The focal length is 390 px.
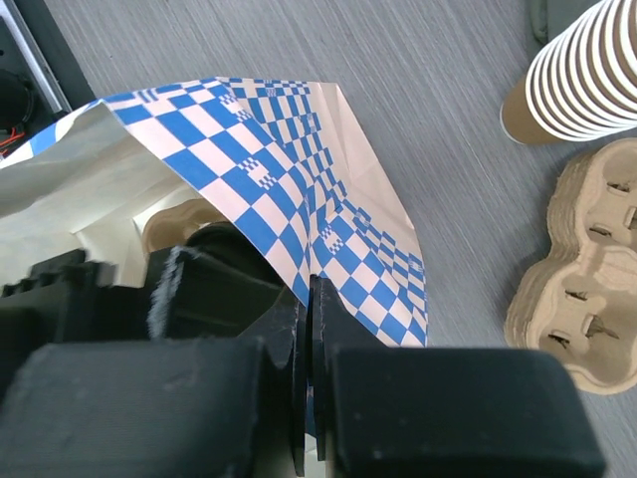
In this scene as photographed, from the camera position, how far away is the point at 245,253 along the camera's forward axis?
227 millimetres

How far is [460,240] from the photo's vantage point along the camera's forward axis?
16.30 inches

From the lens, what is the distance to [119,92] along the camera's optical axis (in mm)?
425

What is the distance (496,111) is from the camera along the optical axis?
16.00 inches

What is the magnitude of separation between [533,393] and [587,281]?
0.374 m

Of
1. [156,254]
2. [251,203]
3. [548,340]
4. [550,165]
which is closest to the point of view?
[251,203]

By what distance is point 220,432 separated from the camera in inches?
1.24

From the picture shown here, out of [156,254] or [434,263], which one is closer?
[156,254]

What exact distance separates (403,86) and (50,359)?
0.428m

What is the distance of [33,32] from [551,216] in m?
0.577

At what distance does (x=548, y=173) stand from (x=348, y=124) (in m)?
0.217

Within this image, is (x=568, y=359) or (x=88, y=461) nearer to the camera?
(x=88, y=461)

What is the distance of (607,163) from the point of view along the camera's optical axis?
0.337m

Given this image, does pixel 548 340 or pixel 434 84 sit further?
pixel 434 84

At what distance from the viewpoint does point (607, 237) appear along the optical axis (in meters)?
0.355

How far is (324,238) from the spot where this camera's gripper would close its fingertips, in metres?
0.047

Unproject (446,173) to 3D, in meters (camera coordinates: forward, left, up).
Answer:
(0.412, -0.134, 0.069)

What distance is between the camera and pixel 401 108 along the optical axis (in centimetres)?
41.1

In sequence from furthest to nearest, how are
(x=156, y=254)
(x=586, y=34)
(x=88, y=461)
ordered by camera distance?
(x=586, y=34) > (x=156, y=254) > (x=88, y=461)

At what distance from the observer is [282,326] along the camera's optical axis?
0.306 ft

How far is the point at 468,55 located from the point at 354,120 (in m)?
0.139

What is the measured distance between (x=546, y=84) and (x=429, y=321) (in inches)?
9.77

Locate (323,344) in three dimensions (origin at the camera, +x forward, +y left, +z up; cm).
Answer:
(8.2, -0.1, -2.2)

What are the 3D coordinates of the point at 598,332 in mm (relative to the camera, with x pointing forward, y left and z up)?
(359, -259, -87)

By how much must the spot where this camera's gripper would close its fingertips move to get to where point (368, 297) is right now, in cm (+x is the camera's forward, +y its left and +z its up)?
(4.1, -2.7, -1.1)

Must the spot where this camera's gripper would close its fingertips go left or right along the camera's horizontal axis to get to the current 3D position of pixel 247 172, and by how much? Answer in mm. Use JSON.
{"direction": "left", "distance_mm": 21}

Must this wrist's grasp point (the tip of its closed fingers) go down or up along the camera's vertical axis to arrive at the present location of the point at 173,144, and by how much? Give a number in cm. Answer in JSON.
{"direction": "up", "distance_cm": 4.6}
